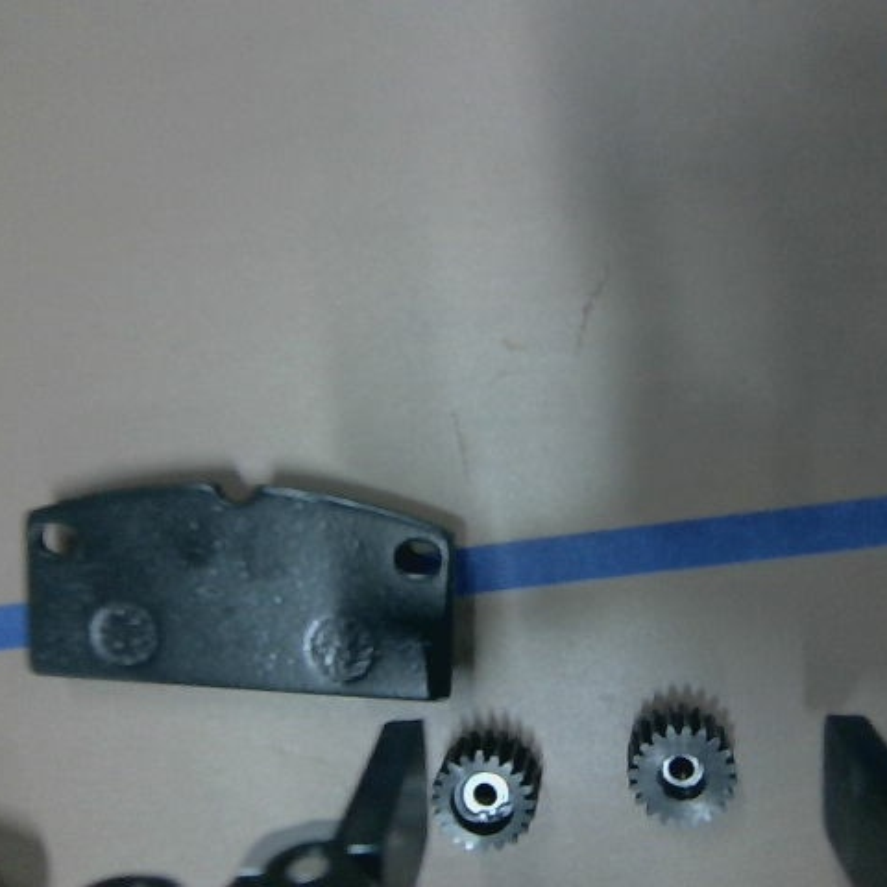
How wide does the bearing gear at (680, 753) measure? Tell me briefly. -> About 2.1cm.
